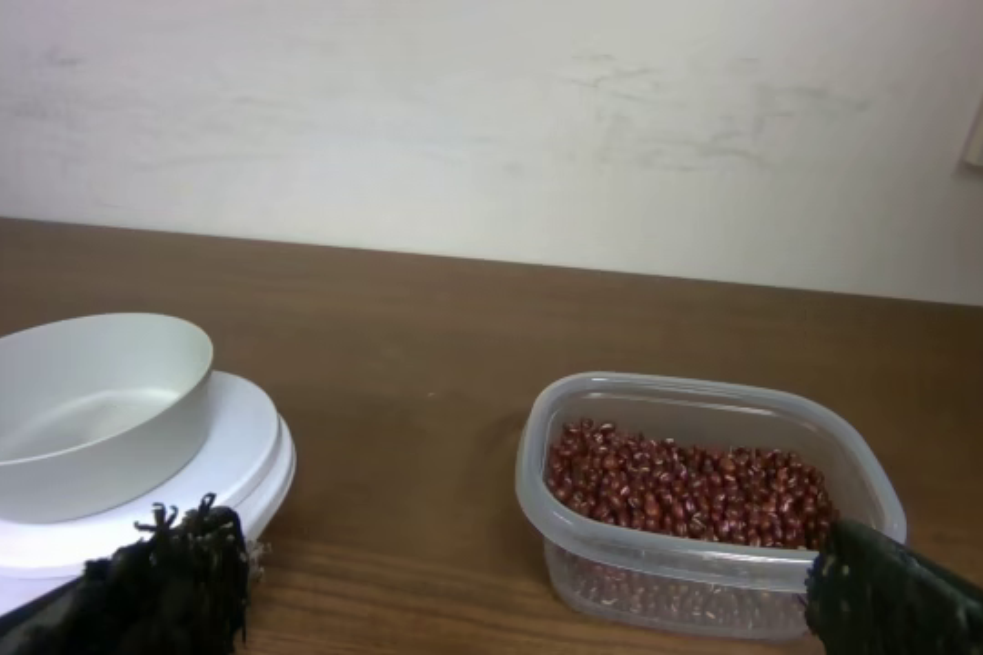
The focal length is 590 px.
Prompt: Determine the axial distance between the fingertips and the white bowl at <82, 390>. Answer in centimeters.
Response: approximately 20.1 centimetres

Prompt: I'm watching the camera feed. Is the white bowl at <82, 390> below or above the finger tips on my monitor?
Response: above

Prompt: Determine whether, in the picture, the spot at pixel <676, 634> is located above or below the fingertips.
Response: below

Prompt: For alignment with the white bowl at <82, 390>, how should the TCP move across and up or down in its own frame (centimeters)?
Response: left 24.8 centimetres; down 9.2 centimetres

